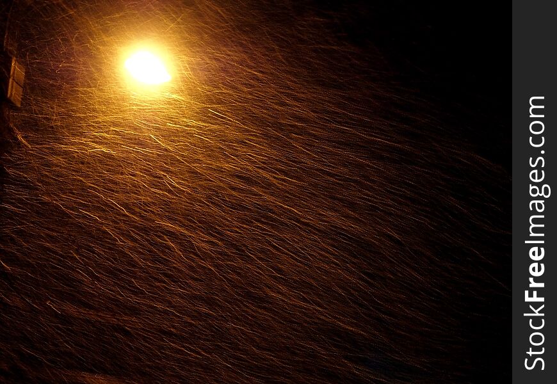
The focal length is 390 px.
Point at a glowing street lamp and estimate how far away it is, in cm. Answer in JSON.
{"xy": [147, 68], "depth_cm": 372.1}
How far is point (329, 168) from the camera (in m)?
3.540
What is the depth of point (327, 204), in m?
3.535
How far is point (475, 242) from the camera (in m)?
3.370
